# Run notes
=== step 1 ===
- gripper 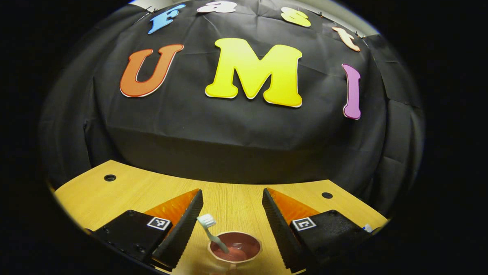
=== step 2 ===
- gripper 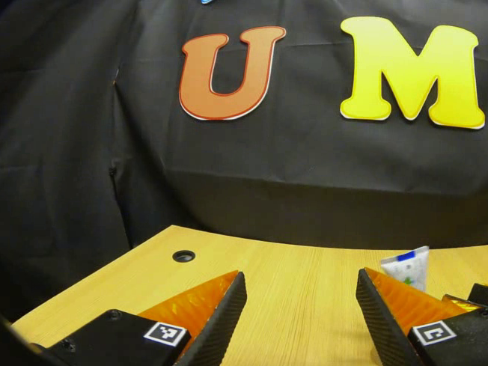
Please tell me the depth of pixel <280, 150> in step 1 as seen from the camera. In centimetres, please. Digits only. 43.6
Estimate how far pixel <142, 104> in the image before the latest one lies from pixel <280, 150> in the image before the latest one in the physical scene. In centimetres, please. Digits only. 53.1
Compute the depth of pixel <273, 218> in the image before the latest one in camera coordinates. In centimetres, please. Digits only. 9.4
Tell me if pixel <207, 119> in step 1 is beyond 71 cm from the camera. no
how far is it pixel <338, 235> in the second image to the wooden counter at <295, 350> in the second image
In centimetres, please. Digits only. 31.9
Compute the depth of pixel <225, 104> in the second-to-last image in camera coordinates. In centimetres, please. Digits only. 40.1
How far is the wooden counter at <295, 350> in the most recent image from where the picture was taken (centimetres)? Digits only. 24.1
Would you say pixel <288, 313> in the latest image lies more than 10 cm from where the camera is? yes
